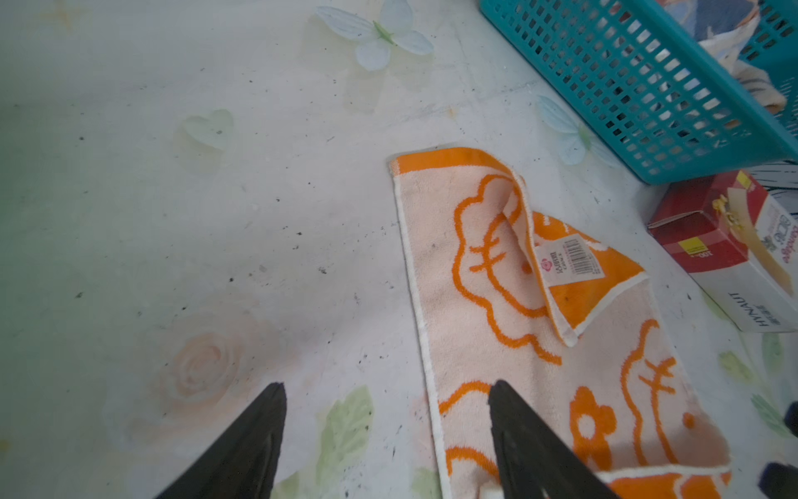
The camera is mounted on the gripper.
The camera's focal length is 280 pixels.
If the camera stays put, does the blue basket at (666, 106) need to go right or left to end up horizontally centred?
=> left
Should the blue basket at (666, 106) go down or up in the frame in order to reach the red carton at (708, 236)?
=> down
In the camera image, which side of the gripper is the red carton at (708, 236) on: left or right?
=> right
